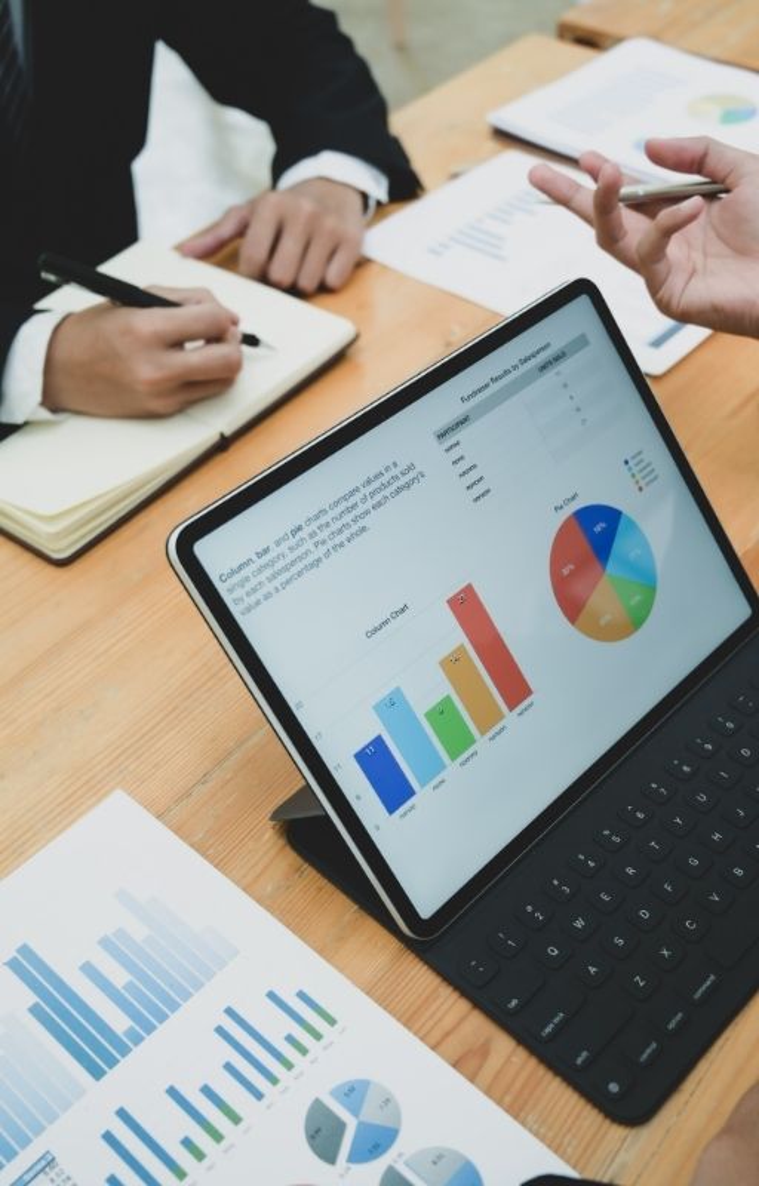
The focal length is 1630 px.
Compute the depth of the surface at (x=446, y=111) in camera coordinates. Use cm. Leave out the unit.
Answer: 107
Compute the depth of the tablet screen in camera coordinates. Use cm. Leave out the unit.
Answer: 63
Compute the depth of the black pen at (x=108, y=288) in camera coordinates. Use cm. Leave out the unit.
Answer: 81
